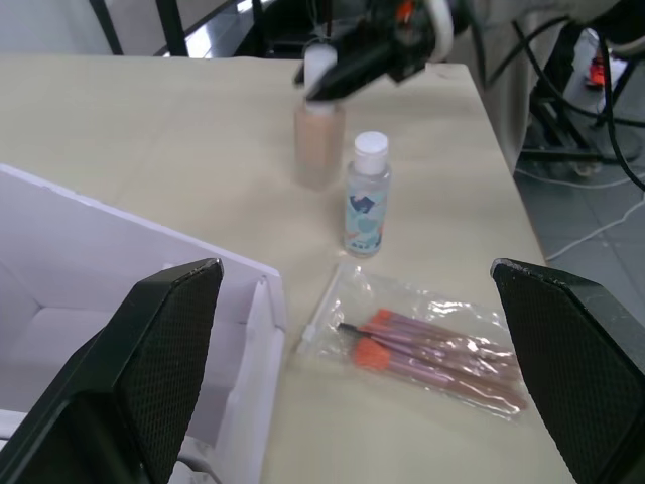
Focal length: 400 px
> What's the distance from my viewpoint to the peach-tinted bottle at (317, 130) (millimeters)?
340mm.
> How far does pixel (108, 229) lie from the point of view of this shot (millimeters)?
208mm.
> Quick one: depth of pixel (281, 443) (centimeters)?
23.2cm.
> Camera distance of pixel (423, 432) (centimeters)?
23.4cm.
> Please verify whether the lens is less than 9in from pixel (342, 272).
No.
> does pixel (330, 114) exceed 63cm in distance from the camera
No.
